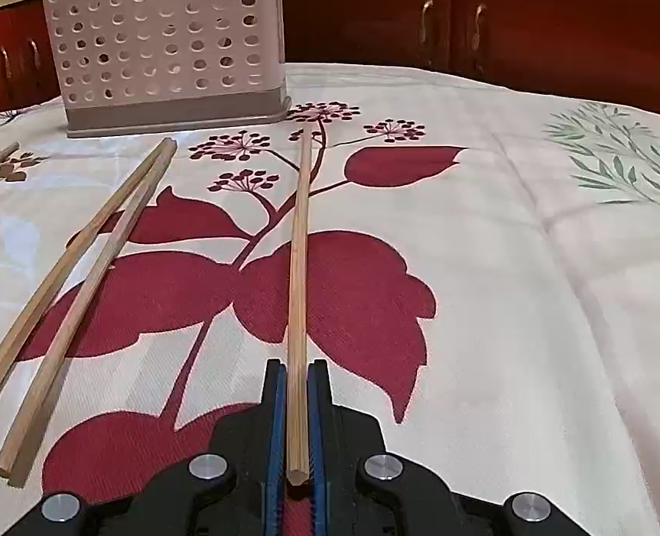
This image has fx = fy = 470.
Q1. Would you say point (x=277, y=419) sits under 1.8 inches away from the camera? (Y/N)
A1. N

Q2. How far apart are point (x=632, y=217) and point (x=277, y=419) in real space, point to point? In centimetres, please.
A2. Just about 21.7 centimetres.

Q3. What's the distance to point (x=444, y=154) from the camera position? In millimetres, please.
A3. 276 millimetres or so.

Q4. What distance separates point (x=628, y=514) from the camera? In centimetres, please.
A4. Somewhere near 9.2 centimetres.

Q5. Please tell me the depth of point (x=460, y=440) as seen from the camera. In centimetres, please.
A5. Close to 11.8 centimetres.

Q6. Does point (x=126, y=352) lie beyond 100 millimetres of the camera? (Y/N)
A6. Y

